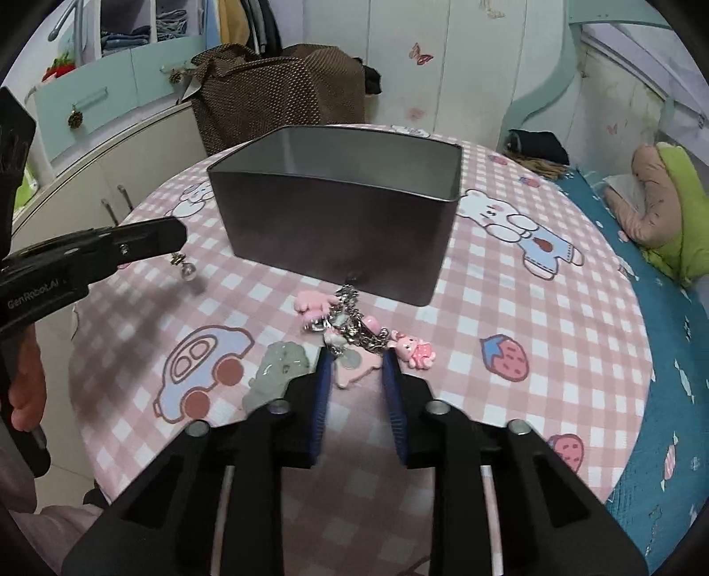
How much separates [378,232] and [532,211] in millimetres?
213

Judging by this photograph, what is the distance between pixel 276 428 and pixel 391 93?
5.151ft

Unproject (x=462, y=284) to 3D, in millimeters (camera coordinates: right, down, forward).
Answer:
(69, -3, 166)

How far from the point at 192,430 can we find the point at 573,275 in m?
0.258

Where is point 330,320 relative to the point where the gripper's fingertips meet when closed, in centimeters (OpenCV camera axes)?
(-1.3, -2.0, 1.3)

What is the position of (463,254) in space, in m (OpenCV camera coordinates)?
(0.078, -0.024, 0.186)

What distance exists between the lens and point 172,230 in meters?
0.122

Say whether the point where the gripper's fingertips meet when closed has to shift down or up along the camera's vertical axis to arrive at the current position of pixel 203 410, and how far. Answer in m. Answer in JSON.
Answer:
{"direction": "down", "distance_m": 0.024}

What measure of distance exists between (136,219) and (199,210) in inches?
3.87

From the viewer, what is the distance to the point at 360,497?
0.087 metres

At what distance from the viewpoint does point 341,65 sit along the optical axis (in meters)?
0.746

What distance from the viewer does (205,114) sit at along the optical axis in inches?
29.05

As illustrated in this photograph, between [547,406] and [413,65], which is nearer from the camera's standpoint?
[547,406]

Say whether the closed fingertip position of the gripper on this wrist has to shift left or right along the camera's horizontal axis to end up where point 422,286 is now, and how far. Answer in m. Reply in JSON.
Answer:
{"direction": "right", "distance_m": 0.036}

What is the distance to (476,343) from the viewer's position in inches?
5.38

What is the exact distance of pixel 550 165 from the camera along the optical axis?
97.3 cm

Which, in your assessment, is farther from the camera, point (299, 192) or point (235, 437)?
point (299, 192)

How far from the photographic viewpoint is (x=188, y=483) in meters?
0.044

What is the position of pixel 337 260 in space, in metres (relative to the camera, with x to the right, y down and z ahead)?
(-0.009, -0.016, 0.152)

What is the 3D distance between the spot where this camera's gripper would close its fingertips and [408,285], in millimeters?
51

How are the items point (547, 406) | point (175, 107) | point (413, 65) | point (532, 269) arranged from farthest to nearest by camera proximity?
point (413, 65), point (175, 107), point (532, 269), point (547, 406)

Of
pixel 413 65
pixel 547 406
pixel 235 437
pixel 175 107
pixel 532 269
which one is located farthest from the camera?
pixel 413 65

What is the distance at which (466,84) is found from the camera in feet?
3.413

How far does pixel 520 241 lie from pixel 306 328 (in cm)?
18.5

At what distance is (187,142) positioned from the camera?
2.434ft

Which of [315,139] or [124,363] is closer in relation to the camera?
[124,363]

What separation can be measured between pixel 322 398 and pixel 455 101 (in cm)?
156.3
